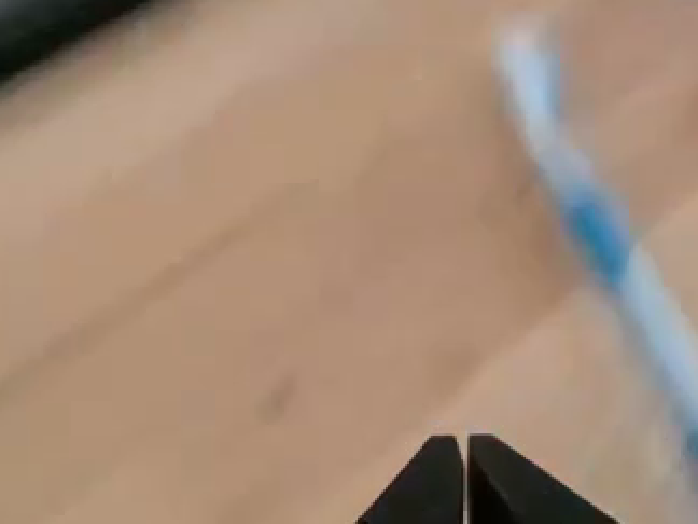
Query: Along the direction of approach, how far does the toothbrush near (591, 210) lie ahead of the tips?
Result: The toothbrush near (591, 210): 0.129 meters.
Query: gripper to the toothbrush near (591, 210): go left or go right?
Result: Going by the photo, right.
